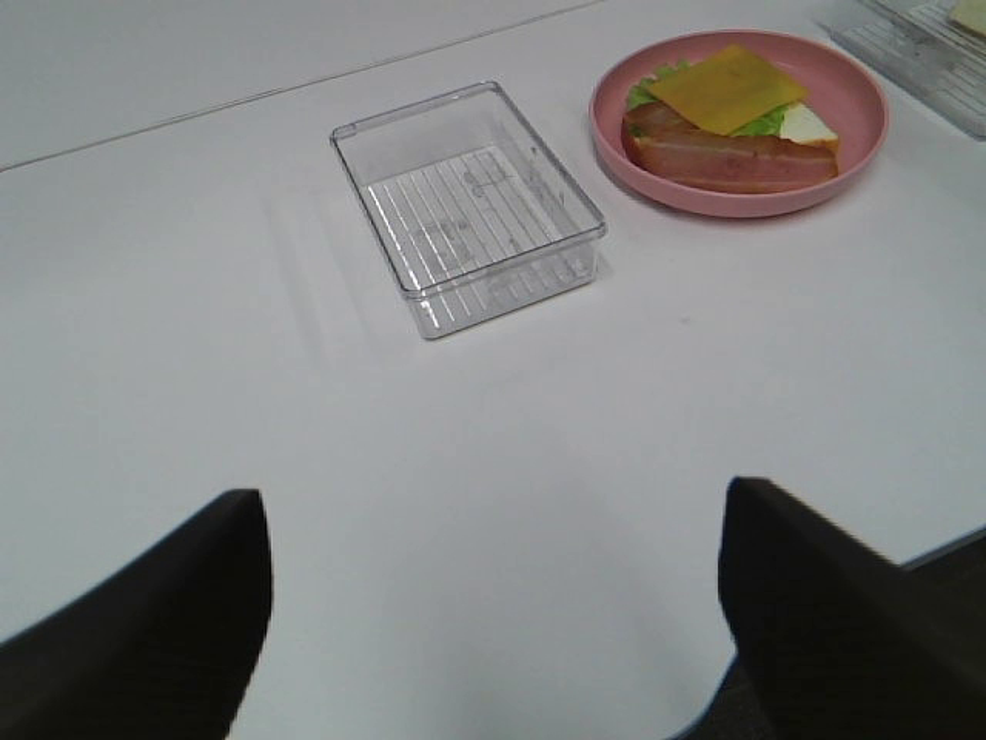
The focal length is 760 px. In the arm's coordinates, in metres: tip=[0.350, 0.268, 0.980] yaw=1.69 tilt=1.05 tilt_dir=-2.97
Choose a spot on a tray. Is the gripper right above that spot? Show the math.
Tray: pixel (467, 230)
Where the gripper would land: below the picture
Offset right in the picture ~ -0.033 m
Offset up in the picture ~ 0.348 m
Picture right, in the arm's axes = (cos(yaw), sin(yaw)) = (cos(1.69), sin(1.69)) = (-0.119, 0.993)
Picture up, in the arm's axes = (-sin(yaw), cos(yaw)) = (-0.993, -0.119)
Move = offset right * picture right + offset up * picture up = -0.033 * (-0.119, 0.993) + 0.348 * (-0.993, -0.119) = (-0.342, -0.074) m
Target = tip + move = (0.350, 0.268) + (-0.342, -0.074) = (0.008, 0.194) m
Length of the move = sqrt((-0.342)**2 + (-0.074)**2) = 0.350 m
Lined up (within 0.02 m)? 0.350 >= 0.02, so no
